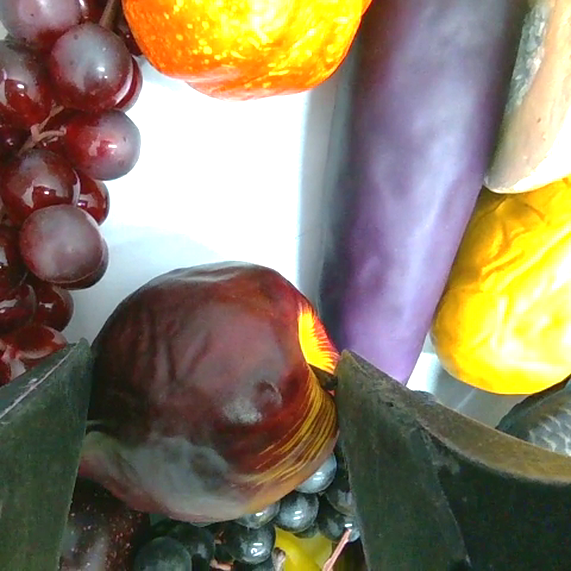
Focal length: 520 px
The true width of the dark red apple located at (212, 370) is 61 mm.
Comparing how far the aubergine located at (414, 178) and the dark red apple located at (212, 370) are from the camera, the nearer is the dark red apple.
